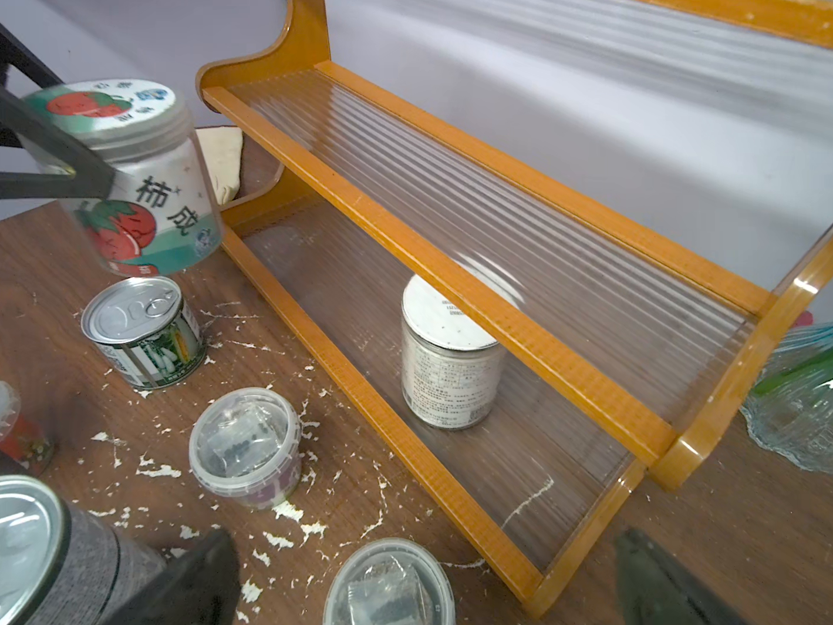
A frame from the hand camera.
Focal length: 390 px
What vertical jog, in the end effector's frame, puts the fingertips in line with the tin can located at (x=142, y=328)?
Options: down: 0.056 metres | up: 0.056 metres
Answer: down: 0.056 metres
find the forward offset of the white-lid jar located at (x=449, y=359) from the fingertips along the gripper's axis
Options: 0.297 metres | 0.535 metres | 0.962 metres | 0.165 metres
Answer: 0.165 metres
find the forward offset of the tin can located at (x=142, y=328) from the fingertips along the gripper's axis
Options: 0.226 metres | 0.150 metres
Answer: 0.226 metres
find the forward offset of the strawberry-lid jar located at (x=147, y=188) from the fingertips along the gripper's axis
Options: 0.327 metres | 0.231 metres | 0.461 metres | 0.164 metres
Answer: 0.164 metres
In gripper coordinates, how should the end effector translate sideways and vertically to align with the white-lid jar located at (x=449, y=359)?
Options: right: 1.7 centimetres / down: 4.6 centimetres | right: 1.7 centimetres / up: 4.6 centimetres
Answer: right: 1.7 centimetres / down: 4.6 centimetres
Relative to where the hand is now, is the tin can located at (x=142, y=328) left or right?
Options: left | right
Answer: left
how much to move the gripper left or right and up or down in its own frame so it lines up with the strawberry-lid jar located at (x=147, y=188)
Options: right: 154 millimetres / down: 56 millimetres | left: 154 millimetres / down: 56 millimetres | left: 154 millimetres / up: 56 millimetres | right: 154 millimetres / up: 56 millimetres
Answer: left: 154 millimetres / up: 56 millimetres
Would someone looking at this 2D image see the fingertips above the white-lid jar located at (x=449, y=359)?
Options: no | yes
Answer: no
